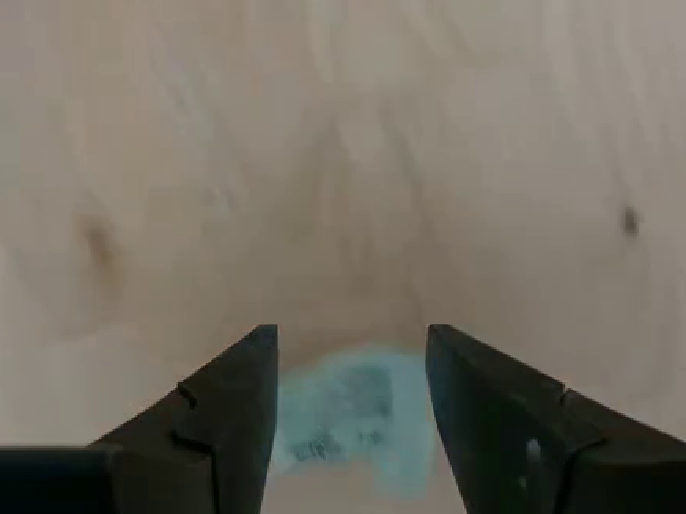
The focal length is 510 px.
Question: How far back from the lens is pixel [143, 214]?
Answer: 0.128 m

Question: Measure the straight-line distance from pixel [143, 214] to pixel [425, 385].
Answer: 0.083 m

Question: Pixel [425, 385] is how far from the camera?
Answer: 0.127 m

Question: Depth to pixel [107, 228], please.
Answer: 0.129 m

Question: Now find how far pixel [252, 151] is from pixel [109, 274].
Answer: 0.050 m

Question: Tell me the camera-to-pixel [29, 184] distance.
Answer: 0.128 m

